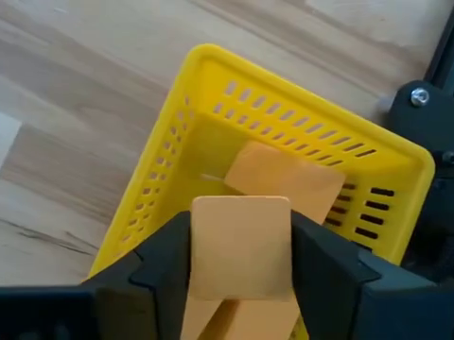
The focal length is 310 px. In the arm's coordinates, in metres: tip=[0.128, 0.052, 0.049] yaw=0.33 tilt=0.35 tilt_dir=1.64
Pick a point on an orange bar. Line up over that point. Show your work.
Orange bar: at (240, 247)
Going straight down, the gripper lands at: (240, 222)
Offset right in the image: about -0.004 m
Offset up in the image: about -0.003 m
Image right, in the arm's axes = (cos(yaw), sin(yaw)) = (cos(0.33), sin(0.33)) = (0.946, 0.324)
Image up, in the arm's axes = (-sin(yaw), cos(yaw)) = (-0.324, 0.946)
Move = offset right * image right + offset up * image up = -0.004 * (0.946, 0.324) + (-0.003) * (-0.324, 0.946) = (-0.003, -0.004) m
New position = tip + move = (0.128, 0.052) + (-0.003, -0.004) = (0.125, 0.048) m
Length of the move = sqrt((-0.003)^2 + (-0.004)^2) = 0.005 m
Lined up before moving (within 0.02 m)? 0.005 < 0.02, so yes
